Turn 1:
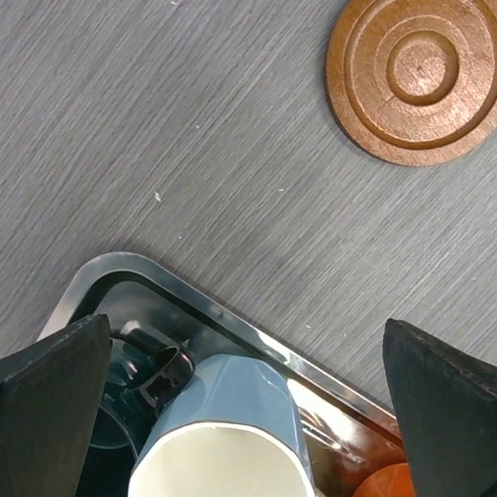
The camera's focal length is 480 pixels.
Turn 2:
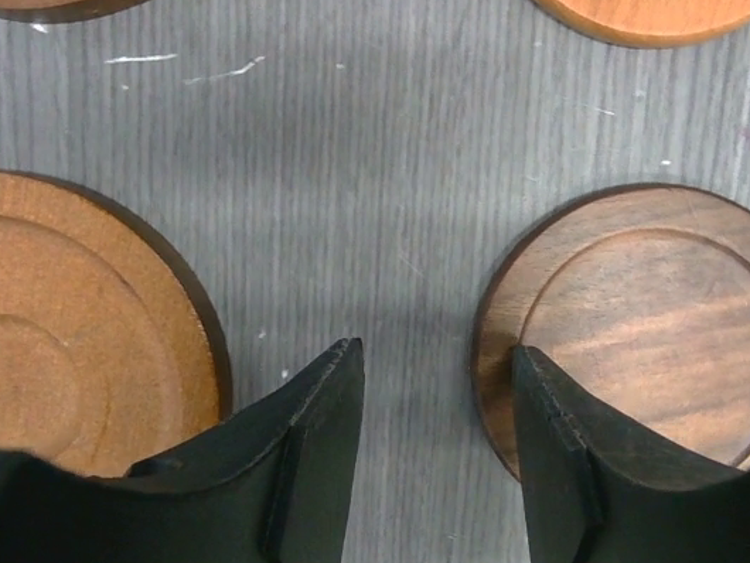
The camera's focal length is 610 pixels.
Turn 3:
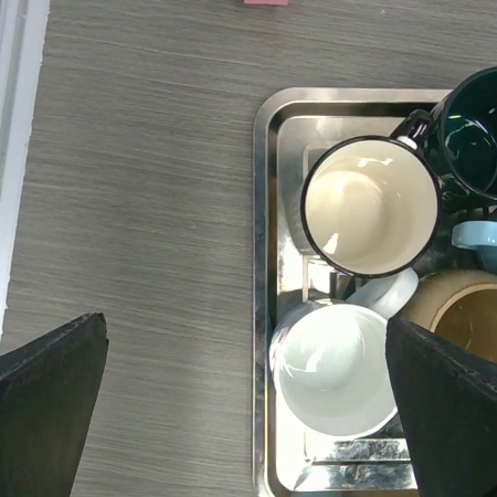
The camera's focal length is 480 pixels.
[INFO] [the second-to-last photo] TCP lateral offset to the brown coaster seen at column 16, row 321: 4 in to the left
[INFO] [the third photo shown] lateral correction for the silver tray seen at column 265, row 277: Right
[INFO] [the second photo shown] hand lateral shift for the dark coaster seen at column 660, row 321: 2 in to the right
